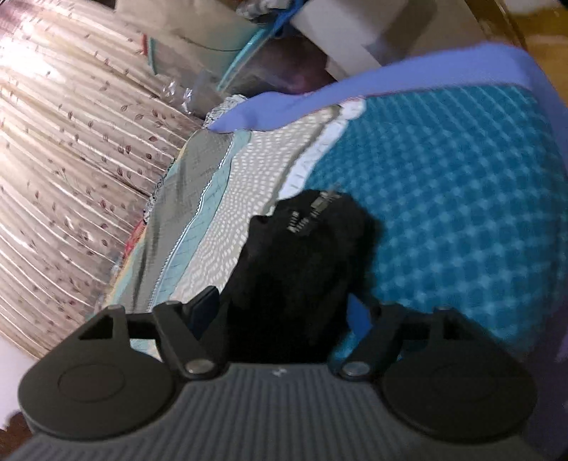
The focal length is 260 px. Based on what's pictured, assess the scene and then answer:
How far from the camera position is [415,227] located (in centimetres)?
15.0

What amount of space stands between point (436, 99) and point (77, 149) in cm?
146.4

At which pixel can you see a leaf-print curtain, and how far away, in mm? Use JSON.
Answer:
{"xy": [71, 160], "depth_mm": 1026}

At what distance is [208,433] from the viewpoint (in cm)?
3.6

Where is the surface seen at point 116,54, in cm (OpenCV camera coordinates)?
(-84.4, -91.5, 97.8)

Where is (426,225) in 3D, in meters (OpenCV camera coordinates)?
(0.092, -0.002, 0.145)

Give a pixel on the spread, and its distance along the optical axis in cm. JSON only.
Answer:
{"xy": [444, 213], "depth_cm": 13.8}

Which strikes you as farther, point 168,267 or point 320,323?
point 168,267

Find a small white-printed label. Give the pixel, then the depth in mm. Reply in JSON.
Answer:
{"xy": [320, 202], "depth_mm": 161}

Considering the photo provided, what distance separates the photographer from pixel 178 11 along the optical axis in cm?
40.8

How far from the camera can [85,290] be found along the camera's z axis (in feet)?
3.624

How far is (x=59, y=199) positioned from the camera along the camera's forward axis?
1.023 m

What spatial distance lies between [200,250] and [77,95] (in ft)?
4.129

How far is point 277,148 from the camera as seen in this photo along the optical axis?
16.04 inches

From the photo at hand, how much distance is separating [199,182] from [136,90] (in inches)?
36.81

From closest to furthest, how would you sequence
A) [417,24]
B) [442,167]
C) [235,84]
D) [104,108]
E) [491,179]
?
1. [491,179]
2. [442,167]
3. [417,24]
4. [235,84]
5. [104,108]

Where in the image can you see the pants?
[305,255]

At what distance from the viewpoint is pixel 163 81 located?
1.124 meters

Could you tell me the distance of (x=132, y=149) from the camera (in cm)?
116.2

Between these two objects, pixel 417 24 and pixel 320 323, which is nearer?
pixel 320 323

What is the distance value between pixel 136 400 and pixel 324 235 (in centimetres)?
12.4
